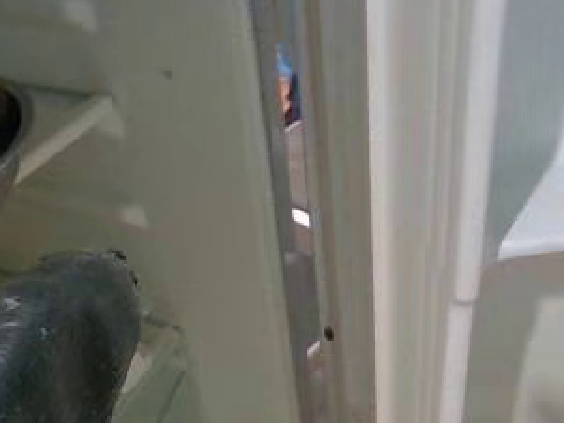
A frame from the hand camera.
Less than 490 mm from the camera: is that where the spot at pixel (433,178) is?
yes
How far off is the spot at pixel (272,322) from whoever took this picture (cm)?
The estimated depth of the spot at pixel (272,322) from the camera is 47.7 cm.
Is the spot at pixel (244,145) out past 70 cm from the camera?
no
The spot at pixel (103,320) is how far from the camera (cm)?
The spot at pixel (103,320) appears at a camera distance of 9.2 cm.
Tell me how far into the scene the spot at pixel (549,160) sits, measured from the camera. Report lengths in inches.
The spot at pixel (549,160) has a depth from the camera of 14.9 in.
